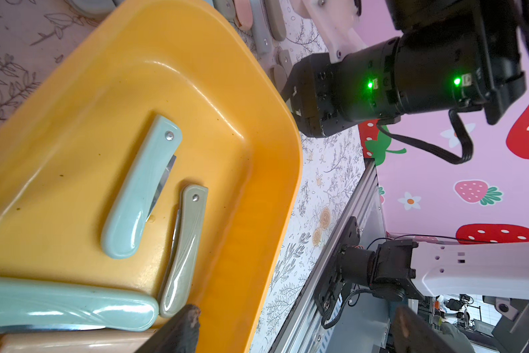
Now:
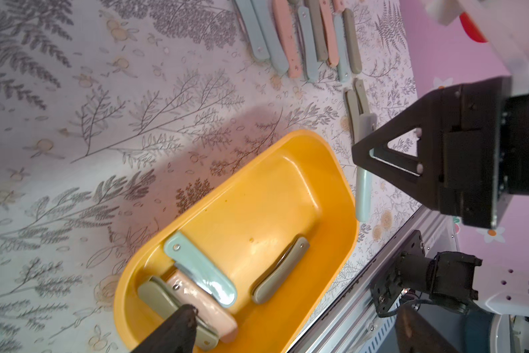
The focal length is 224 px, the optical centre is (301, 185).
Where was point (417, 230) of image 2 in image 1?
[352, 216]
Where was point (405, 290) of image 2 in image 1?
[346, 286]
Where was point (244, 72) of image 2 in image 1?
[57, 43]
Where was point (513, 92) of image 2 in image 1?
moved
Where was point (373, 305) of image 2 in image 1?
[318, 315]
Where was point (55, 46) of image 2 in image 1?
out of view
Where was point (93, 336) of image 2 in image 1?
out of view
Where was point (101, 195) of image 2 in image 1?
out of view
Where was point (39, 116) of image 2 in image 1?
out of view
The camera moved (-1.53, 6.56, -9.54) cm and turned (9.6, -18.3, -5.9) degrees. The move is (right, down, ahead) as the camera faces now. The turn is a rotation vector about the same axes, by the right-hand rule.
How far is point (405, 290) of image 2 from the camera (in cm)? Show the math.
Same point in image 1: (346, 286)
Lens distortion: small, but non-square pixels can throw off triangulation
Estimated depth ≈ 44.6 cm
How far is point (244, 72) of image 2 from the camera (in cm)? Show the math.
Same point in image 1: (57, 43)
Lens distortion: small, but non-square pixels can throw off triangulation
Estimated depth ≈ 27.6 cm
